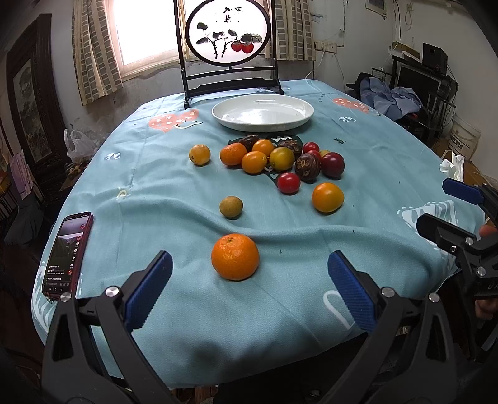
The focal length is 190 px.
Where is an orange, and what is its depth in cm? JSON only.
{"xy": [234, 254], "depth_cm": 16.1}
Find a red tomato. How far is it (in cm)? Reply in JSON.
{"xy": [288, 183], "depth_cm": 25.1}
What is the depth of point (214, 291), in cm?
15.8
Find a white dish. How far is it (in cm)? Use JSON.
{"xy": [267, 111], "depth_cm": 48.6}
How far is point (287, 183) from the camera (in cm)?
25.1
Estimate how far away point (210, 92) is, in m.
0.631
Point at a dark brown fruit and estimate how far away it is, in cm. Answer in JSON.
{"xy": [307, 167], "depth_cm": 26.5}
